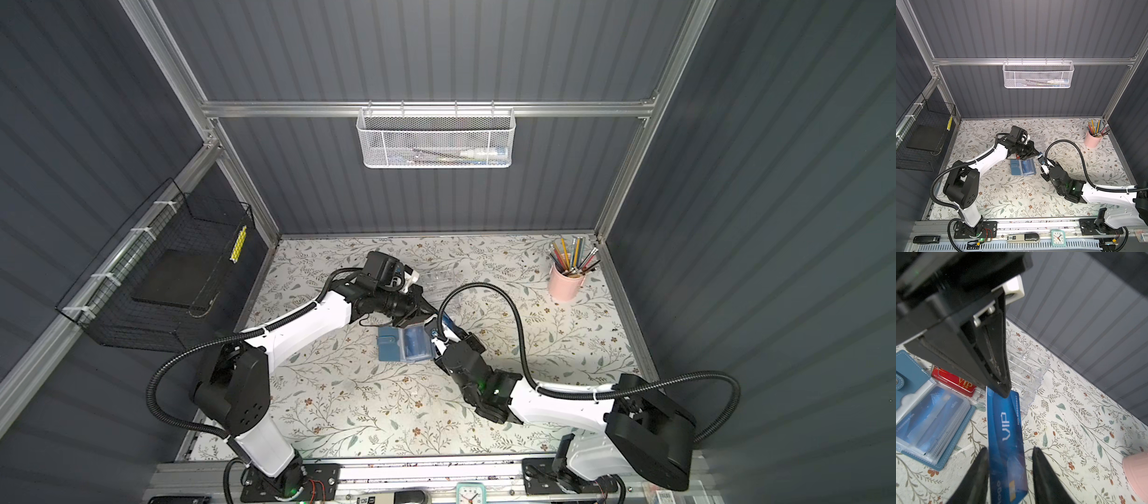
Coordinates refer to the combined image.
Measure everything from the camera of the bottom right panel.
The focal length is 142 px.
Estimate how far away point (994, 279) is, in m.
0.087
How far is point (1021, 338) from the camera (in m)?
0.505
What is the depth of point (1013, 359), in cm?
41.5
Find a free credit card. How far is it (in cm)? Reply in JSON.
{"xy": [1005, 430], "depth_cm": 10.7}
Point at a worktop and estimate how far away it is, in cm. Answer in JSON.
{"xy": [1068, 426], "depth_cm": 35.2}
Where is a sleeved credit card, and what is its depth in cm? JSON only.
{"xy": [927, 413], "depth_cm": 20.9}
